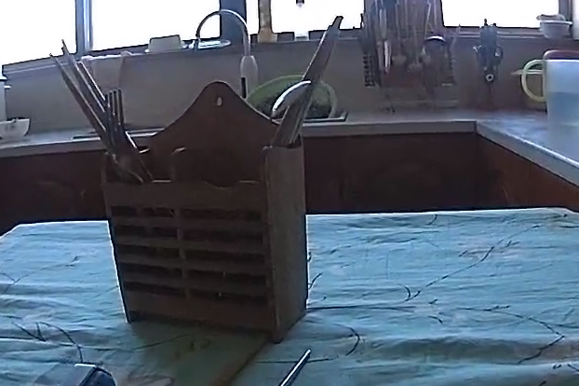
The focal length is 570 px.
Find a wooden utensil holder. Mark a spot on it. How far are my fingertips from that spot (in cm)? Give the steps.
Where the fingertips would meet: at (357, 361), depth ≈ 12.9 cm
Wooden utensil holder: at (203, 252), depth ≈ 40.5 cm
Forward = object depth − fingertip depth = 40.5 − 12.9 = 27.6 cm
Right of the fingertips ≈ -10.9 cm
Down from the fingertips ≈ -0.1 cm
Straight-line distance = √(forward² + right² + down²) = √(27.6² + (-10.9)² + (-0.1)²) = 29.7 cm
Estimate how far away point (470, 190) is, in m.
1.500
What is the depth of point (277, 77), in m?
1.935
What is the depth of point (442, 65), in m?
1.780
